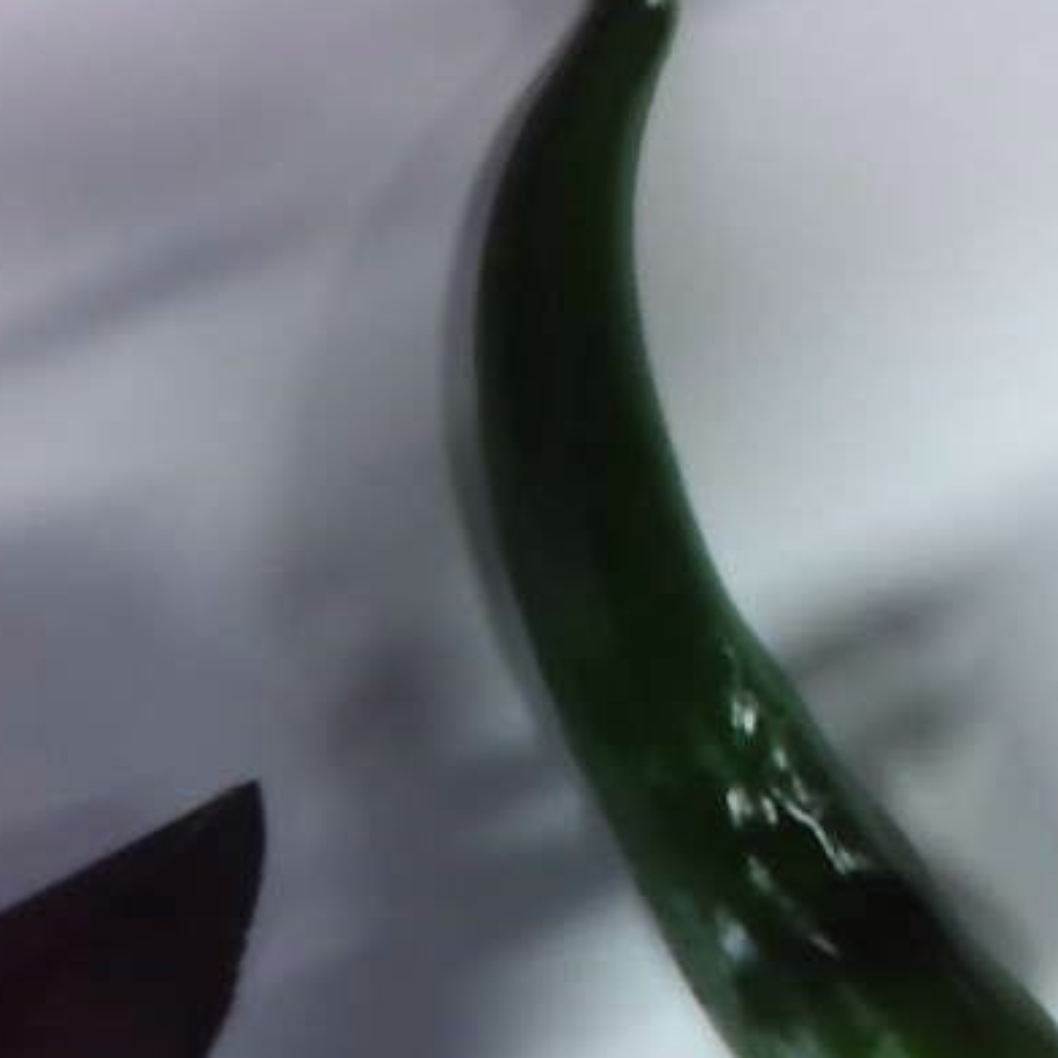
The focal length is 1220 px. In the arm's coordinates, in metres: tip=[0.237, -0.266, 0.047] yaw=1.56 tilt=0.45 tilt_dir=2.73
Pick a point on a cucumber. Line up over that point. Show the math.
Cucumber: at (665, 657)
Going straight down, the gripper lands at: (670, 821)
Offset right in the image ≈ 0.000 m
Offset up in the image ≈ 0.018 m
Image right, in the arm's axes = (cos(yaw), sin(yaw)) = (cos(1.56), sin(1.56)) = (0.011, 1.000)
Image up, in the arm's axes = (-sin(yaw), cos(yaw)) = (-1.000, 0.011)
Move = offset right * image right + offset up * image up = 0.000 * (0.011, 1.000) + 0.018 * (-1.000, 0.011) = (-0.018, 0.000) m
Goal = tip + move = (0.237, -0.266) + (-0.018, 0.000) = (0.219, -0.266) m
Length of the move = sqrt((-0.018)^2 + 0.000^2) = 0.018 m
Lined up before moving (within 0.02 m)? 0.018 < 0.02, so yes
